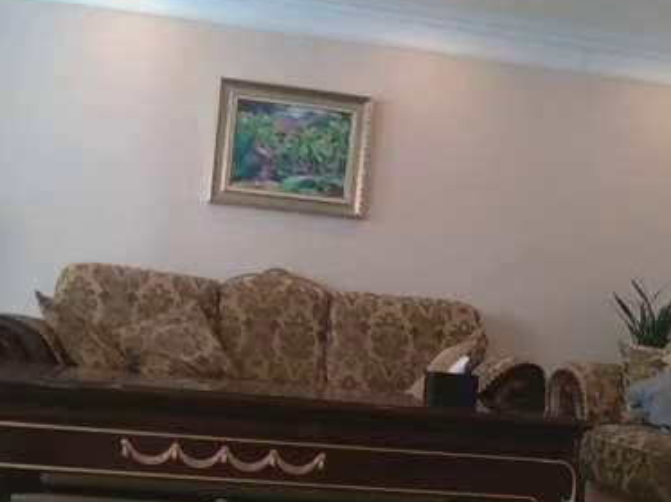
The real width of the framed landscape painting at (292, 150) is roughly 0.76 metres.
